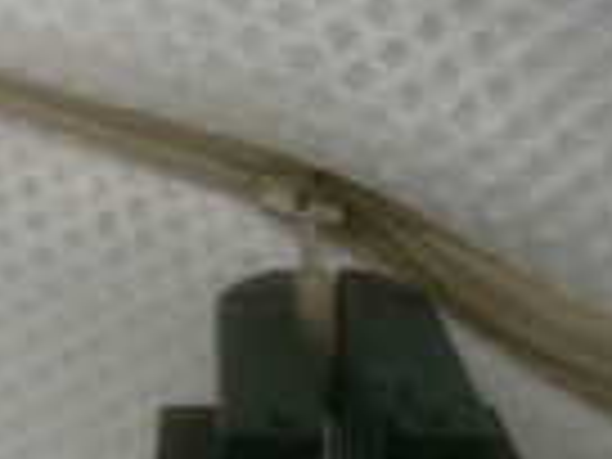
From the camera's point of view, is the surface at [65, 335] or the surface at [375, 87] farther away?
The surface at [65, 335].
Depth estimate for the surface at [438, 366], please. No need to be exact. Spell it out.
Three inches.
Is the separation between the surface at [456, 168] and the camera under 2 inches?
Nope.
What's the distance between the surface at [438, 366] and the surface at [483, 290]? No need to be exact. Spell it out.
One inch.
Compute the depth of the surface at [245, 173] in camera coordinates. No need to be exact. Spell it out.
Four inches.
